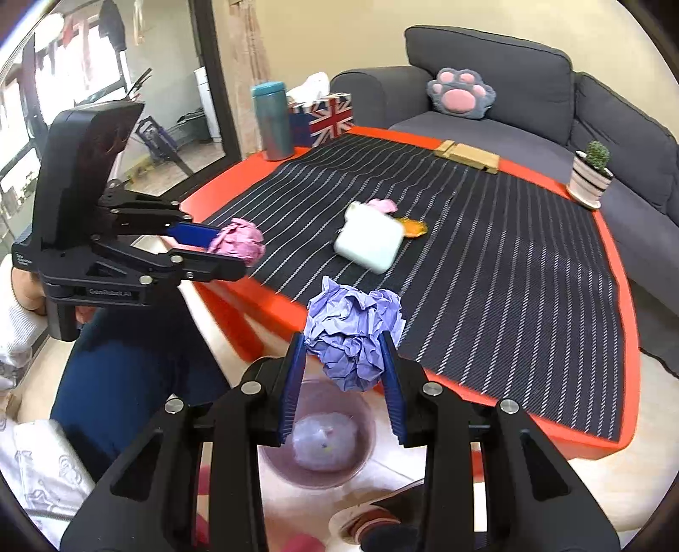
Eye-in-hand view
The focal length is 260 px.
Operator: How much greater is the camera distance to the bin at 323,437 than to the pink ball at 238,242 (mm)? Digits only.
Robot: 352
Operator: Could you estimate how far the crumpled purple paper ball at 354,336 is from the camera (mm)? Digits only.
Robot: 110
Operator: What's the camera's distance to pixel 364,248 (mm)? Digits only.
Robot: 246
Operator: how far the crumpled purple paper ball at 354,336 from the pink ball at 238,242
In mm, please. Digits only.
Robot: 103
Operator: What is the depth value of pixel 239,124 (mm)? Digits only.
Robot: 1324
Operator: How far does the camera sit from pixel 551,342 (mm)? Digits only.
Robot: 179
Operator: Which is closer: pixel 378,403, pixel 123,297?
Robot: pixel 123,297
